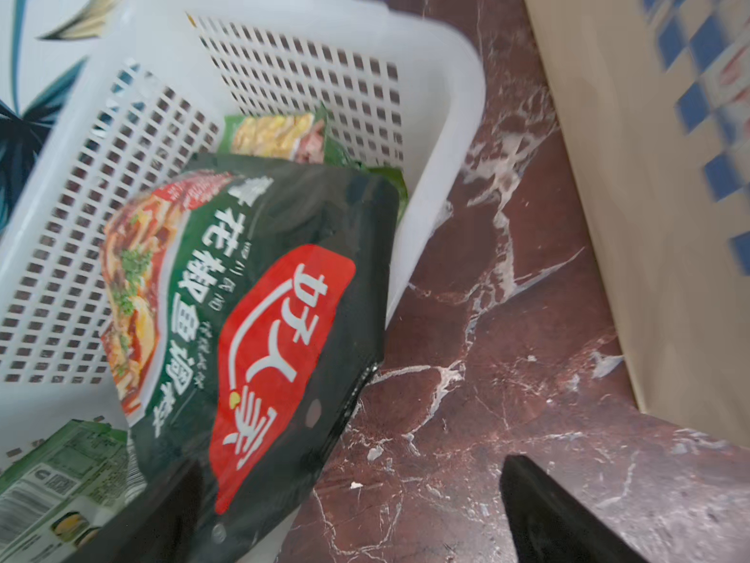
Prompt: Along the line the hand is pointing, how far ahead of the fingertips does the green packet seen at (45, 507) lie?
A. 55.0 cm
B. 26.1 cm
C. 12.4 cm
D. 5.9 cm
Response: D

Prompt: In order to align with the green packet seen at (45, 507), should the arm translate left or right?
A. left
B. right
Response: A

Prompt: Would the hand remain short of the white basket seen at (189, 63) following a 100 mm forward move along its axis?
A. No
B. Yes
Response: B

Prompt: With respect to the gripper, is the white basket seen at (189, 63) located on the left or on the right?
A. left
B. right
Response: A

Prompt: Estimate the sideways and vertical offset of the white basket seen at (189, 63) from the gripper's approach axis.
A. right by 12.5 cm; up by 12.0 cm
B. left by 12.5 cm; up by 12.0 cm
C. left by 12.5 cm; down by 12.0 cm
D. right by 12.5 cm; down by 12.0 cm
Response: B

